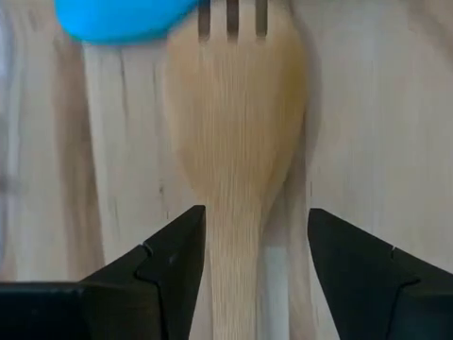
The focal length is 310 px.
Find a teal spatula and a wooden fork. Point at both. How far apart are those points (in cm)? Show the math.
Teal spatula: at (119, 17), depth ≈ 13.2 cm
Wooden fork: at (232, 123), depth ≈ 13.2 cm
Gap across the image ≈ 6.7 cm
Depth gap = 13.2 - 13.2 = 0.0 cm
Total distance = √(gap across the image² + depth gap²) = √(6.7² + 0.0²) = 6.7 cm
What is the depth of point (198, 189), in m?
0.138
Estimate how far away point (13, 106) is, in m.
0.141
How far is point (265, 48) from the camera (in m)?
0.129
